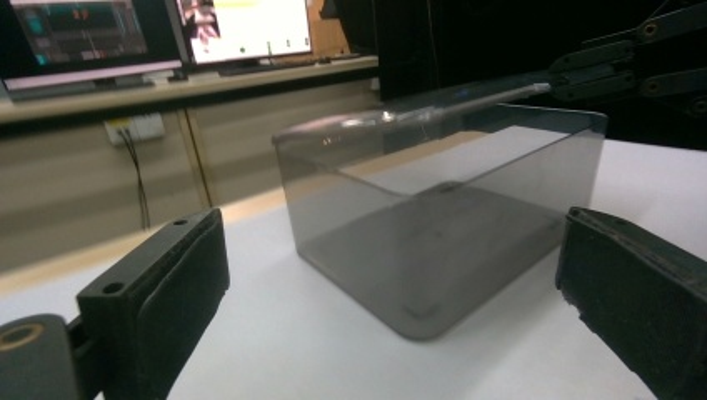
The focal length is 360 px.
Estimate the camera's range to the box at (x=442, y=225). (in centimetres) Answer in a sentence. I'd estimate 19.1 cm.
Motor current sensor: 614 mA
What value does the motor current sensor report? 614 mA
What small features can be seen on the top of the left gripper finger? small round holes
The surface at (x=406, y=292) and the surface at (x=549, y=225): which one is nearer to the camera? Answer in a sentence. The surface at (x=406, y=292) sits closer.
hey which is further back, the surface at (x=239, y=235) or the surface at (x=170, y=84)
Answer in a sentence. The surface at (x=170, y=84) lies farther out.
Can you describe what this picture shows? A see-through grey plastic container sits on a white table between two dark gripper fingers, with another dark gripper at the upper right and monitors in the background.
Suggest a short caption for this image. Clear bin between gripper fingers
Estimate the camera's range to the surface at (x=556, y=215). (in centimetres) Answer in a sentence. The depth is 27.3 cm.
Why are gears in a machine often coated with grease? Grease reduces friction and wear between the gear teeth.
